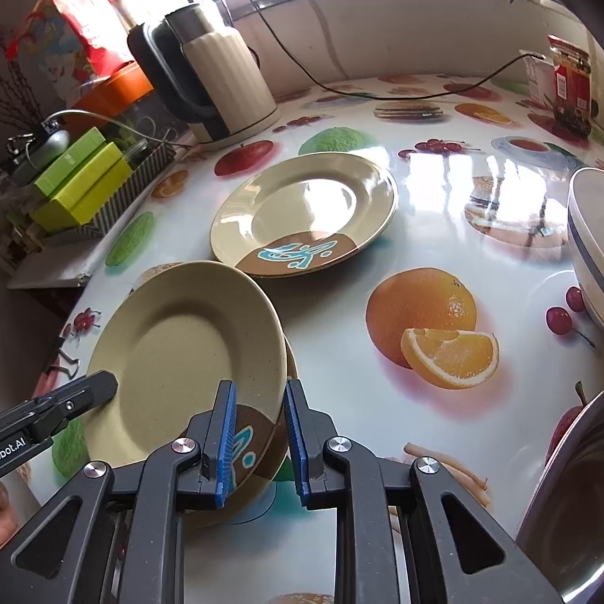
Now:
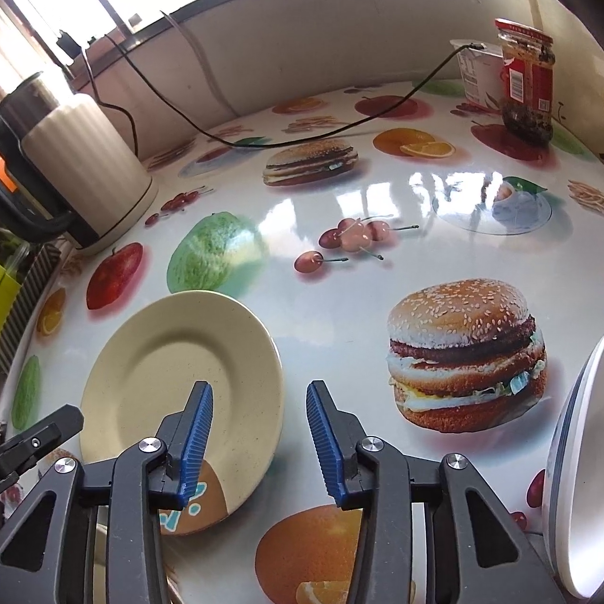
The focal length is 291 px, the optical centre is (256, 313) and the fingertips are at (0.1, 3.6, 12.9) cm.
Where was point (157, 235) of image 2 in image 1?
[286, 137]
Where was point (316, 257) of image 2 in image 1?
[412, 151]
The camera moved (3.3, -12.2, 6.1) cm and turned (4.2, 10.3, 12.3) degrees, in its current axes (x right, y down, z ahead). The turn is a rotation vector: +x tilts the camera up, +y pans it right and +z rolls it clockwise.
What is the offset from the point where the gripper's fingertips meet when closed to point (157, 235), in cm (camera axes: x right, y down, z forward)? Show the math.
Same point in image 1: (286, 137)
Lens distortion: too large to triangulate
Estimated depth ≈ 27.8 cm
Right of the camera ≈ -10.0 cm
Down from the camera ≈ -7.9 cm
From the fingertips = (right, down, depth) - fingertips = (-10.0, -7.9, 27.8) - (0.1, 3.6, 12.9) = (-10.1, -11.5, 14.9) cm
Between the fingers? no
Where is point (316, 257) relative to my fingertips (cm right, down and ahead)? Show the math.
Same point in image 1: (412, 151)
Lens distortion: too large to triangulate
Estimated depth ≈ 18.6 cm
Right of the camera ≈ 4.0 cm
Down from the camera ≈ -3.7 cm
From the fingertips = (right, down, depth) - fingertips = (4.0, -3.7, 18.6) - (0.1, 3.6, 12.9) = (3.9, -7.3, 5.7) cm
Between the fingers? no
